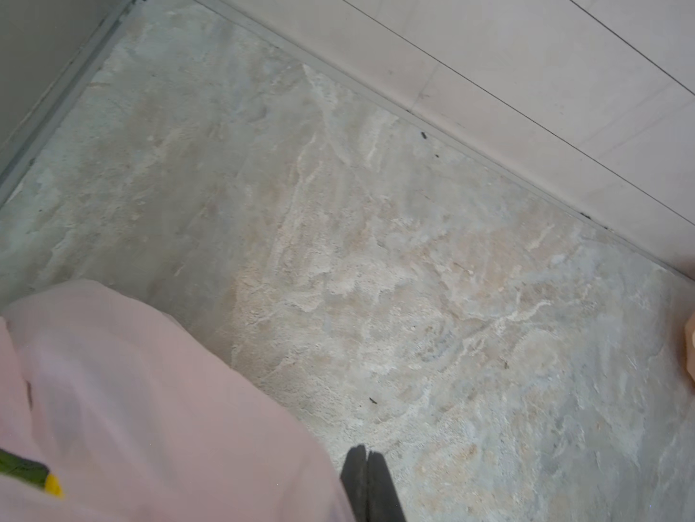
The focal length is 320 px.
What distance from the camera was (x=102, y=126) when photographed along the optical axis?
368 millimetres

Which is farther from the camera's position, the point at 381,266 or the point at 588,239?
the point at 588,239

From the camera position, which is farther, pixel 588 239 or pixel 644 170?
pixel 588 239

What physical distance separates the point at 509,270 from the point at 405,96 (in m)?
0.291

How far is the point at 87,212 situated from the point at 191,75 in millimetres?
192

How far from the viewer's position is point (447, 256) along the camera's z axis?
1.457 ft

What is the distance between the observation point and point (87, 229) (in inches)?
13.30

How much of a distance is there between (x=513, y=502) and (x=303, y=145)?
50.3cm

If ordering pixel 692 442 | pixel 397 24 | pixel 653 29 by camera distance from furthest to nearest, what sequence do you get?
1. pixel 692 442
2. pixel 397 24
3. pixel 653 29

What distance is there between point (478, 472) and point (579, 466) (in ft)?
0.553

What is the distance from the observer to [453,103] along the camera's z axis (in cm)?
49.9

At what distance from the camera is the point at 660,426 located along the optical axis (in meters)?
0.478

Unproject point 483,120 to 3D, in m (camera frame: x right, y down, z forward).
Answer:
(0.214, -0.204, 0.502)

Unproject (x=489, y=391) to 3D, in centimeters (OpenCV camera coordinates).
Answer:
(18.9, 16.4, 41.1)

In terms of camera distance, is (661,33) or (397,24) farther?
(397,24)

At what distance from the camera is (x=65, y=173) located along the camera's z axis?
1.137 feet

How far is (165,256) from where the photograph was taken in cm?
35.0

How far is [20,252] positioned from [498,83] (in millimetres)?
580

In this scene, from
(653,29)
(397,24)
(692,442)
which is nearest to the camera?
(653,29)

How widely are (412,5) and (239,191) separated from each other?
30.7cm

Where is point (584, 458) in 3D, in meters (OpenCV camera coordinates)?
(0.337, 0.262, 0.427)

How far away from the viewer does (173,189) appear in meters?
0.369

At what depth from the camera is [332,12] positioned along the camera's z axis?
458 mm
